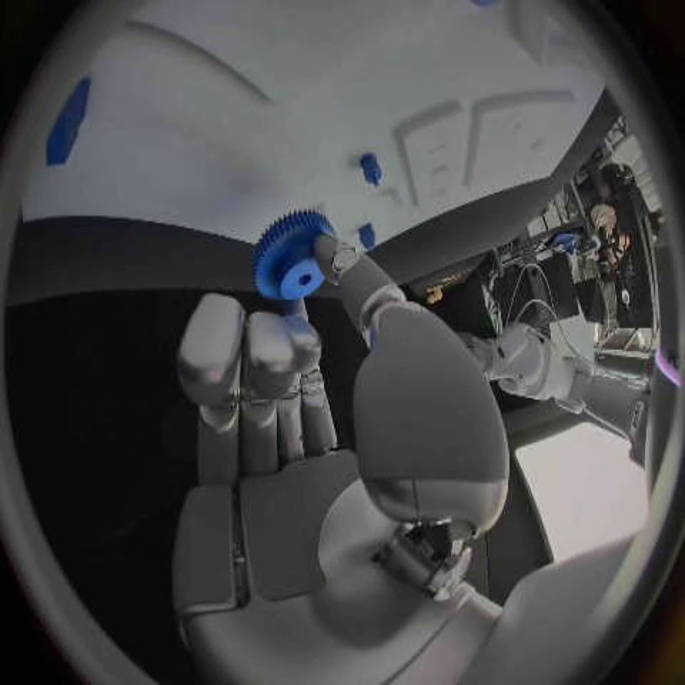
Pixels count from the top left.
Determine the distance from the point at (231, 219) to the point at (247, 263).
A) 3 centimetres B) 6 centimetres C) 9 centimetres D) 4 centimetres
C)
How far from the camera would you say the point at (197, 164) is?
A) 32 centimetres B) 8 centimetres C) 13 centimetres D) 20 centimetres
B)
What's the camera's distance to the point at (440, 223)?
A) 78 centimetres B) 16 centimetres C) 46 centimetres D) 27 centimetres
D)
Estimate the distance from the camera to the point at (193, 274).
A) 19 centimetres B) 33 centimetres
A)
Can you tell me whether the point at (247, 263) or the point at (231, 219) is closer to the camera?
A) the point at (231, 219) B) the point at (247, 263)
A)
